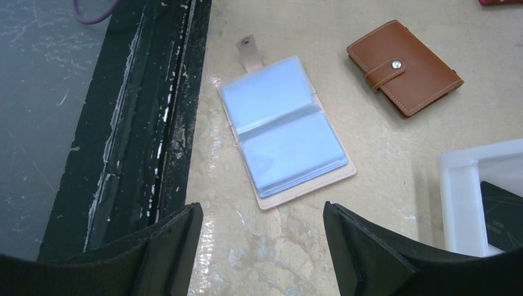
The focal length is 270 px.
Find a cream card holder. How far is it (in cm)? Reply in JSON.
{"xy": [296, 160], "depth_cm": 27.4}
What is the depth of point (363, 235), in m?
0.092
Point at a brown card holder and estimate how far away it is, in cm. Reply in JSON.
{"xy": [407, 72], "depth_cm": 27.9}
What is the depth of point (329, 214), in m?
0.139
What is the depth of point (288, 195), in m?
0.269
